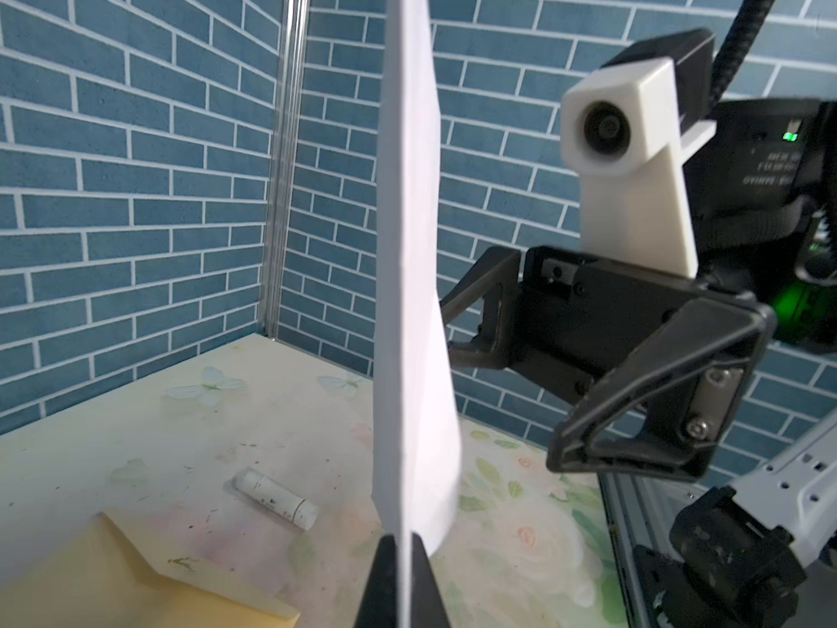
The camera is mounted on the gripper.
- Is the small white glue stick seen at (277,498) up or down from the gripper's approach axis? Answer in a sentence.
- To aim directly at the small white glue stick seen at (277,498), the end effector must shift, in its own frame, down.
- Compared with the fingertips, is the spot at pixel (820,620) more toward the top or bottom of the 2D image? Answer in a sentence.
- The spot at pixel (820,620) is nearer the bottom of the 2D image than the fingertips.
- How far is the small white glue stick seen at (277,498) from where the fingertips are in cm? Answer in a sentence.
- The straight-line distance between the gripper tips and the small white glue stick seen at (277,498) is 37.3 centimeters.
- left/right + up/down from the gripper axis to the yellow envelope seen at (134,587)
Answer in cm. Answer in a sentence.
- In the gripper frame, pointing the fingers straight at the yellow envelope seen at (134,587) calls for a shift of 22.6 centimeters to the left and 24.6 centimeters down.
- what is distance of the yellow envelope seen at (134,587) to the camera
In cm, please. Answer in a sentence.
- Looking through the camera, the yellow envelope seen at (134,587) is about 33.0 centimeters away.
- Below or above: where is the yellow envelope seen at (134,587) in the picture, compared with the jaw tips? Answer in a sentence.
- The yellow envelope seen at (134,587) appears below the jaw tips in the picture.
